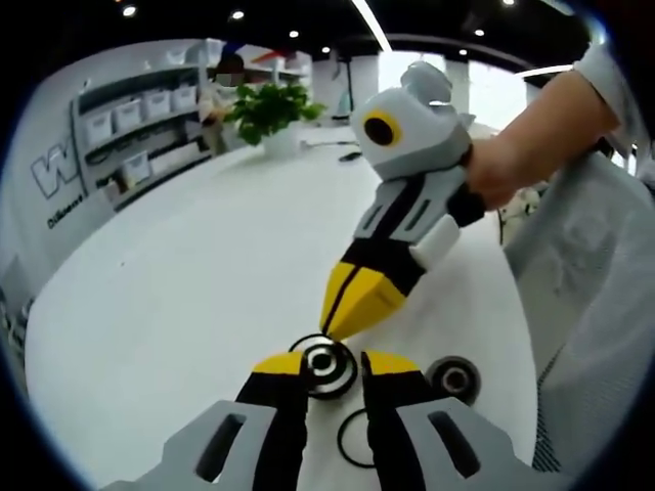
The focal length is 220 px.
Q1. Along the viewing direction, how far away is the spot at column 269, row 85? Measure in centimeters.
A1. 57.6 cm from the camera.

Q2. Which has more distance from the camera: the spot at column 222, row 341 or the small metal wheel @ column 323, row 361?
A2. The spot at column 222, row 341 is further.

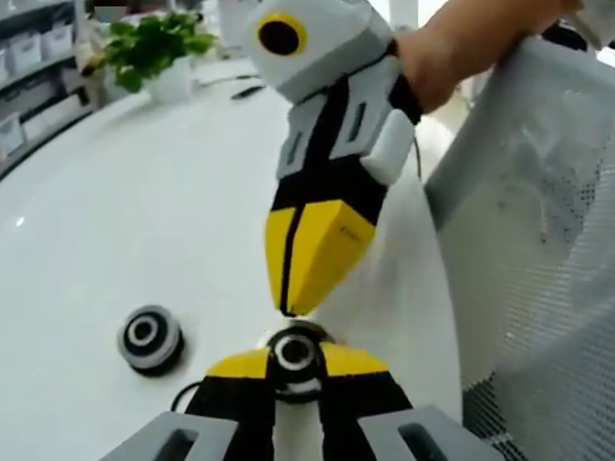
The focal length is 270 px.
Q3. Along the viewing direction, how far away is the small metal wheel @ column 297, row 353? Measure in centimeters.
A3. 12.3 cm from the camera.

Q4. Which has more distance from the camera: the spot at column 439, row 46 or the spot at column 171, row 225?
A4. The spot at column 171, row 225 is further.

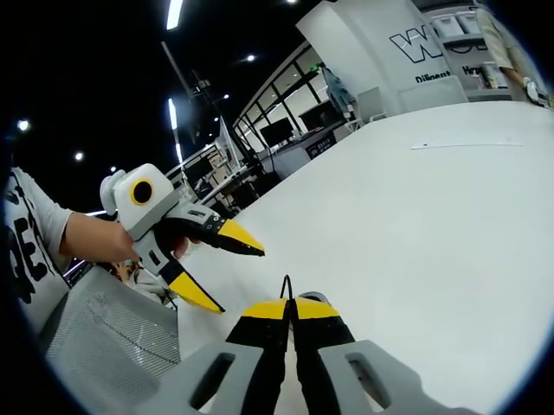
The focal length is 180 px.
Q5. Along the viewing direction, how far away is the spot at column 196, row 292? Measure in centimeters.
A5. 13.6 cm from the camera.

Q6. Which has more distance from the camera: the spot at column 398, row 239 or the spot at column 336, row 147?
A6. The spot at column 336, row 147 is further.

